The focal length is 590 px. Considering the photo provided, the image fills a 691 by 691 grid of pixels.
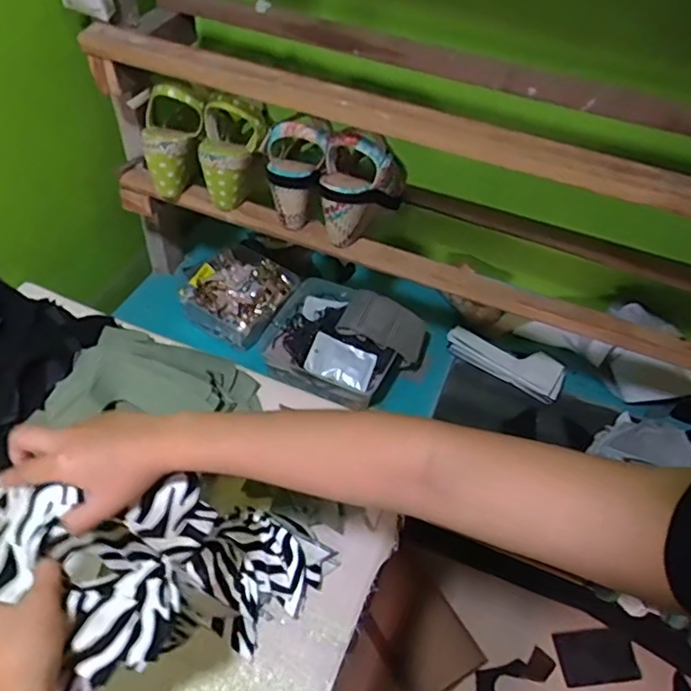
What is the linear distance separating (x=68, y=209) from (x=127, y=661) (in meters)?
0.713

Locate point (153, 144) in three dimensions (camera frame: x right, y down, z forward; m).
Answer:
(-0.246, -0.257, 0.753)

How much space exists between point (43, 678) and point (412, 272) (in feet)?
1.888

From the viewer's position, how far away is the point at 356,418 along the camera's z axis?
0.408 meters

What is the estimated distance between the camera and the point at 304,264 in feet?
3.744

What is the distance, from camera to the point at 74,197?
2.970 feet

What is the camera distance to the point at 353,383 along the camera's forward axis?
873mm

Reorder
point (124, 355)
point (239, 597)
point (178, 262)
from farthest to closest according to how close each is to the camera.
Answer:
point (178, 262)
point (124, 355)
point (239, 597)

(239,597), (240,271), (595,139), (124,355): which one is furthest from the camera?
(240,271)

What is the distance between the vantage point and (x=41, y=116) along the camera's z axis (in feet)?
2.647

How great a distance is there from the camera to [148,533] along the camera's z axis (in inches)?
18.36

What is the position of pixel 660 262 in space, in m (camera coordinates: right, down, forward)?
(0.455, -0.120, 0.851)

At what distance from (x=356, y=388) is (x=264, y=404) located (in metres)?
0.182

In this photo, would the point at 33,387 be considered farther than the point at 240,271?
No

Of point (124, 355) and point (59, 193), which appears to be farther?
point (59, 193)

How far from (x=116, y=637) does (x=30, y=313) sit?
482 millimetres

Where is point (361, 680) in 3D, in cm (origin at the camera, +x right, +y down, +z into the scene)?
(3.2, 68.0, 119.5)

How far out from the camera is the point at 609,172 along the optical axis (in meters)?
0.592

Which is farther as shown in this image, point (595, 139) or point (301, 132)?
point (595, 139)

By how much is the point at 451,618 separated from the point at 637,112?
105.7 centimetres

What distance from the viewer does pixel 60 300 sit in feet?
2.637

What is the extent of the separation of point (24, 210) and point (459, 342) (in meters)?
0.685

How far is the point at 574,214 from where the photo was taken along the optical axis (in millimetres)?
852
